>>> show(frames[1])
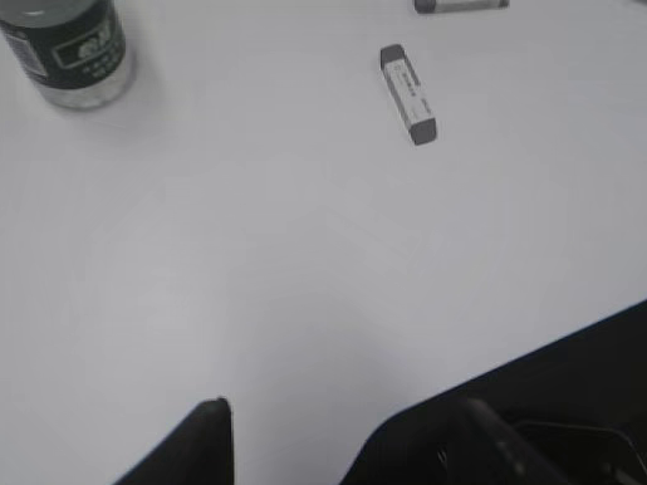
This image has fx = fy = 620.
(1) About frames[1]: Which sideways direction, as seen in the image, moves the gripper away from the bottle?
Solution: right
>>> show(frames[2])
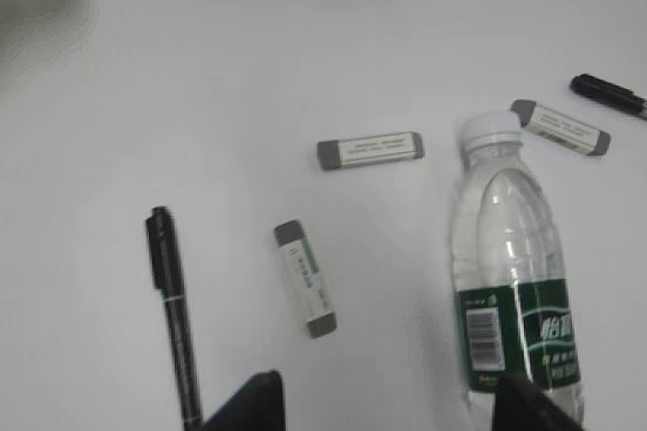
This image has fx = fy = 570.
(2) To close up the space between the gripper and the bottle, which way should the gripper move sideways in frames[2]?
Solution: right
